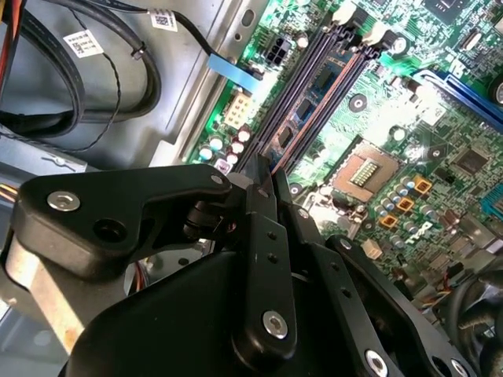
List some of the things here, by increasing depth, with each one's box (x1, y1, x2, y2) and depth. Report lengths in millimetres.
1. black cable: [2, 9, 85, 137]; 147 mm
2. black cable: [0, 0, 161, 137]; 183 mm
3. green motherboard: [185, 0, 503, 285]; 228 mm

